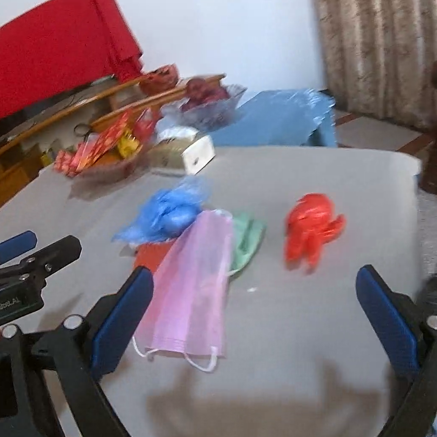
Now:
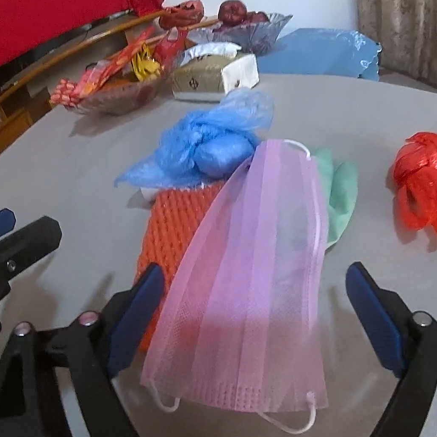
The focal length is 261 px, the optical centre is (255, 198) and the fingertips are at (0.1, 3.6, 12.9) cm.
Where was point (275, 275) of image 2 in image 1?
[196, 288]
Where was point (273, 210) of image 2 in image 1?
[199, 254]
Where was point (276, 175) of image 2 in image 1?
[204, 234]
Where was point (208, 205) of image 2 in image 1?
[166, 253]
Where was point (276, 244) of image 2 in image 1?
[198, 271]
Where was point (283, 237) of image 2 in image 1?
[203, 268]
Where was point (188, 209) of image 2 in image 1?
[158, 255]
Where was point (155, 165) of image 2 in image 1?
[137, 227]
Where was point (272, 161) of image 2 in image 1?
[202, 226]
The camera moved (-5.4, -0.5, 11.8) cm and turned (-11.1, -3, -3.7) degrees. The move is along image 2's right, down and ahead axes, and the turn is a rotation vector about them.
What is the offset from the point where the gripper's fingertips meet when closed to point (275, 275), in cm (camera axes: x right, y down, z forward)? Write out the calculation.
Same point in image 1: (196, 288)
Lens distortion: too large to triangulate
Depth by eye ≈ 12.0 cm
Right of the camera = (x - centre x) × depth / focal length = (275 - 255) × 12.0 / 261 = 0.9 cm
Down from the camera = (y - centre y) × depth / focal length = (275 - 198) × 12.0 / 261 = 3.5 cm
Offset = (right, down, depth) - fingertips = (0.9, 3.5, 12.0) - (0.1, 3.6, 12.9) = (0.8, -0.1, -0.9) cm
Between the fingers? yes
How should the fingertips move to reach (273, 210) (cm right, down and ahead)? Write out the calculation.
Same point in image 1: (199, 254)
Lens distortion: small
With the camera's turn undone = (199, 254) rotated by (11.1, 3, 3.7) degrees = (212, 199)
Parallax in x = 212 - 273 = -61 px
Pixels from centre = 212 - 255 = -43 px
Depth = (focal length × move right - pixels from centre × move ahead) / parallax = (261 × (-5.4) - (-43) × 11.8) / (-61) = (-1409.4 - (-507.4)) / (-61) = -902 / (-61) = 14.8 cm
Right of the camera = (x - centre x) × depth / focal length = (273 - 255) × 14.8 / 261 = 1.0 cm
Down from the camera = (y - centre y) × depth / focal length = (210 - 198) × 14.8 / 261 = 0.7 cm
Offset = (right, down, depth) - fingertips = (1.0, 0.7, 14.8) - (0.1, 3.6, 12.9) = (0.9, -2.9, 1.9) cm
Between the fingers? no
